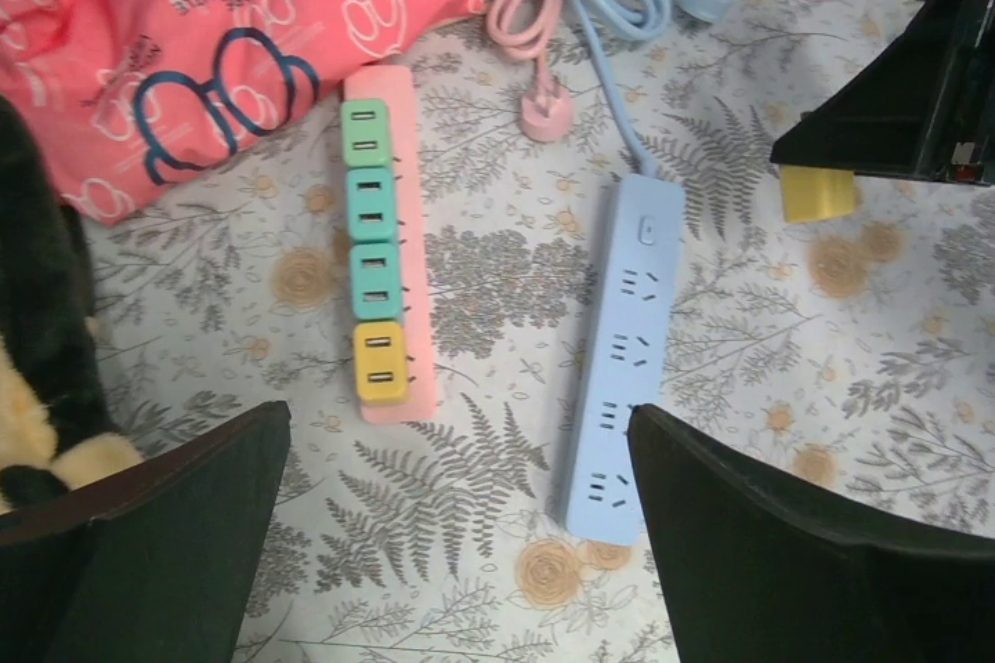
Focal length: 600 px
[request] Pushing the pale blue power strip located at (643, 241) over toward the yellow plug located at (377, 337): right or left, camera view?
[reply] left
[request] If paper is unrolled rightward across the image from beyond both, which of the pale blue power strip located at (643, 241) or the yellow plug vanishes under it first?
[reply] the yellow plug
